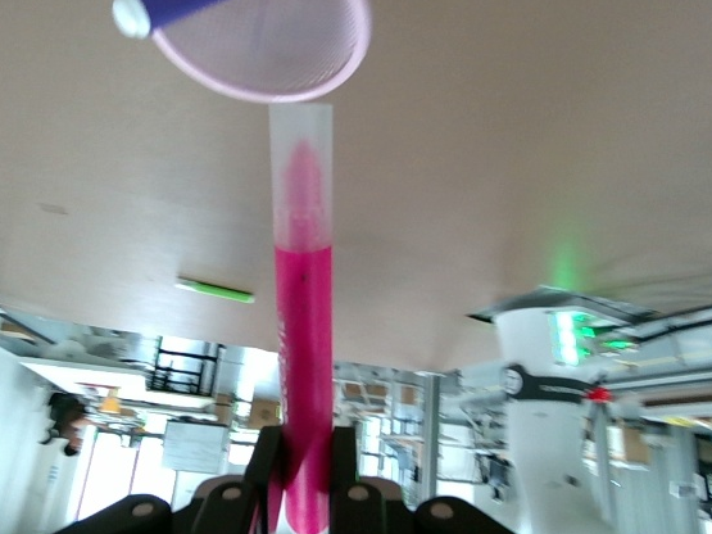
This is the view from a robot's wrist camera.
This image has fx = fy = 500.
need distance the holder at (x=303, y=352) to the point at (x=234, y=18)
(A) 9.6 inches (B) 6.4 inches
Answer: (B)
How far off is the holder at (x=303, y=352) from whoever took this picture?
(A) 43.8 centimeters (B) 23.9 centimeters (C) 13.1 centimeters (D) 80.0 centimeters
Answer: (C)
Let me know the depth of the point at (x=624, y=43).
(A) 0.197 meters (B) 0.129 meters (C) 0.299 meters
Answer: (C)
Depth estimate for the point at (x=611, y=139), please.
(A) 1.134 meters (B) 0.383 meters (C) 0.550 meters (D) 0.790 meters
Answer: (B)
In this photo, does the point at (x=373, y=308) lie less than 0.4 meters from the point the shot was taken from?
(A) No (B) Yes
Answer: (A)
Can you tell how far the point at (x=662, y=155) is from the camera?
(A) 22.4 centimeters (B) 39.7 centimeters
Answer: (B)
